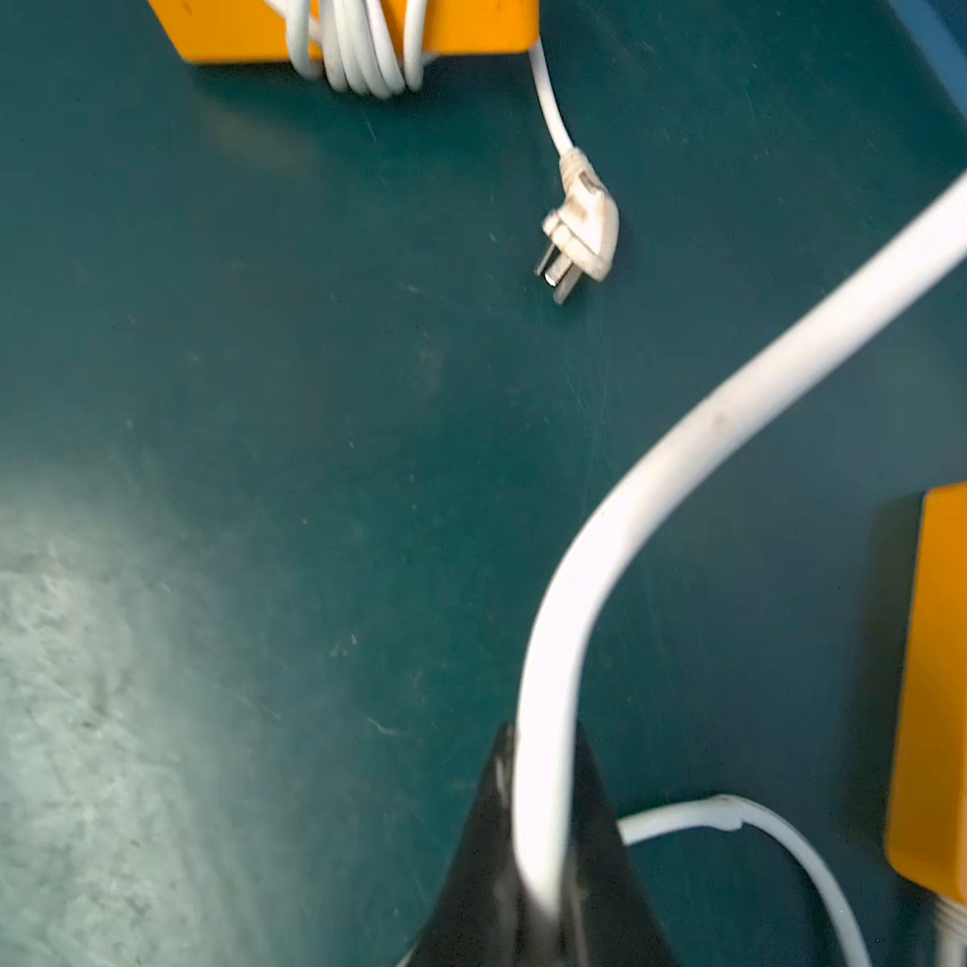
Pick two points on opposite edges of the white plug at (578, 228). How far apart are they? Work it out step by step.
True size ≈ 3.3 cm
Edge pixels: (544, 220), (616, 238)
Size in pixels = sqrt((616 - 544)^2 + (238 - 220)^2) = 74 px
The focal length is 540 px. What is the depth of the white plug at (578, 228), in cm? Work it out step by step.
Distance = focal length * true size / size in pixels = 540 * 3.3 / 74 = 24.1 cm
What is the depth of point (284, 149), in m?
0.250
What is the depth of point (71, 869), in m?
0.165
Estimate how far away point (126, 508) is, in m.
0.195
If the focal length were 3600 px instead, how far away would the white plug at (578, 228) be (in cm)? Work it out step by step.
Distance = focal length * true size / size in pixels = 3600 * 3.3 / 74 = 160.5 cm
